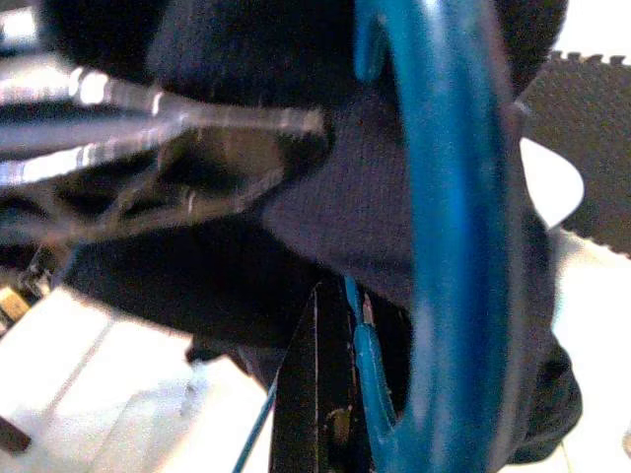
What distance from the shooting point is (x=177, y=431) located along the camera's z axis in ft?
3.00

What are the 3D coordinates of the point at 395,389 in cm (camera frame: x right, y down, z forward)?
(1.3, 2.6, 6.3)

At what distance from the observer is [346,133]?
2.62 inches

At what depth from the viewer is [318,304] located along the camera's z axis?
0.08 m

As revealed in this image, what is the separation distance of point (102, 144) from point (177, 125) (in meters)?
0.01

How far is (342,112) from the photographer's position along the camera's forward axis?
6.5 centimetres

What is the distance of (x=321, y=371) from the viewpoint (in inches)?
2.63

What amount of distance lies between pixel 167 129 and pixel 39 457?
4.001 ft

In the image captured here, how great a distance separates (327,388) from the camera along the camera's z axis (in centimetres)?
6.4

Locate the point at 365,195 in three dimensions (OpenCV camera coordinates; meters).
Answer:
(0.009, -0.006, 0.066)

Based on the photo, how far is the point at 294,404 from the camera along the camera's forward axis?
64 millimetres

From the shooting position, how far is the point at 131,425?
3.112ft

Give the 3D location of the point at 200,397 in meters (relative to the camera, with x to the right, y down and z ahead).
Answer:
(-0.281, 0.416, 0.970)

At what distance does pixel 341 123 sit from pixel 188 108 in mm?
24

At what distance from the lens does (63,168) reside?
0.06 m

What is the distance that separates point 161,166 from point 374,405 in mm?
47
